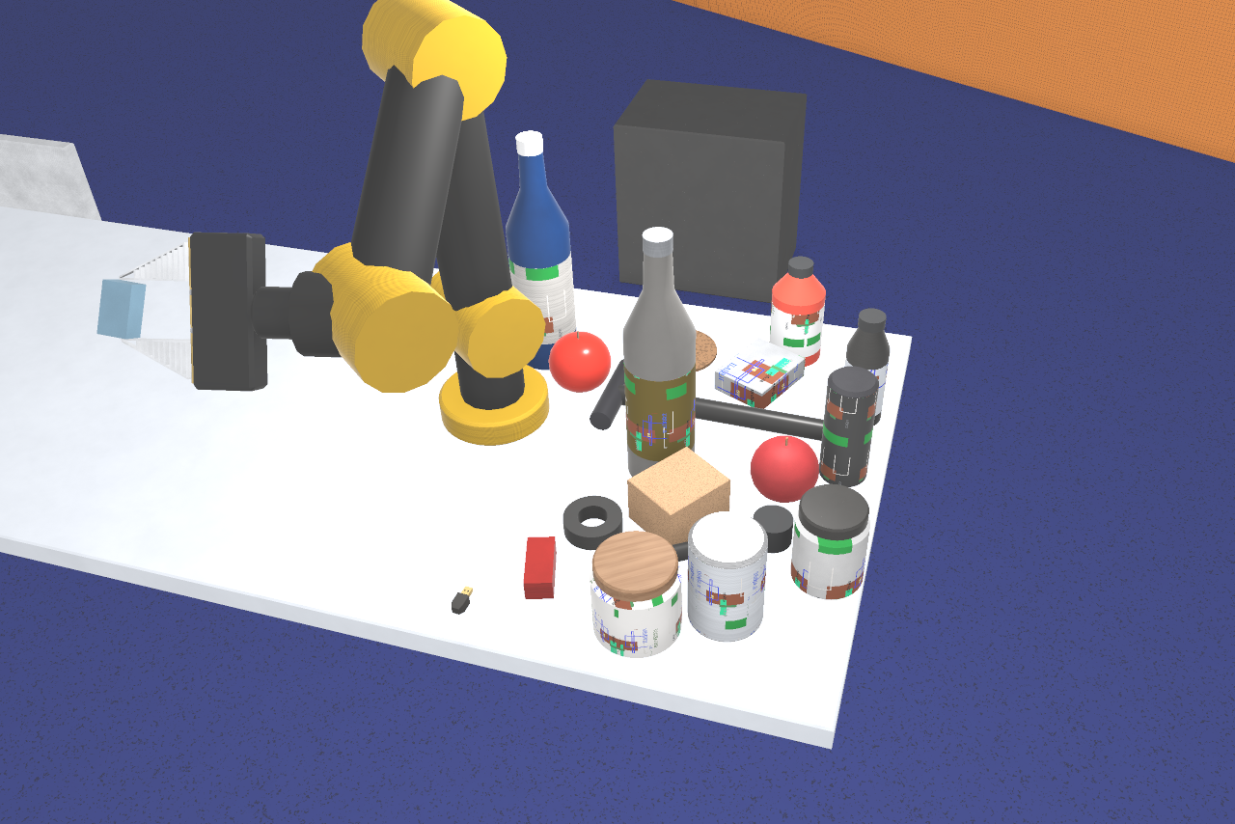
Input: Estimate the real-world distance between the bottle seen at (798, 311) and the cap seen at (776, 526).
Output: 320mm.
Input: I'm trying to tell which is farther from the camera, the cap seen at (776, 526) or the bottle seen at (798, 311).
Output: The bottle.
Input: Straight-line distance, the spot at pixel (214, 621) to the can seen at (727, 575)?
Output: 1456mm.
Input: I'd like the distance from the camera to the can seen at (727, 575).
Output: 1035mm.
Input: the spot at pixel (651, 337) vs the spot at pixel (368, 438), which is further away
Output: The spot at pixel (368, 438).
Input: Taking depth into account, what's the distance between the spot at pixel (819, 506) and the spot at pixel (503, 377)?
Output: 410mm.
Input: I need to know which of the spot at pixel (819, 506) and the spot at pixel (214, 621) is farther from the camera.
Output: The spot at pixel (214, 621).
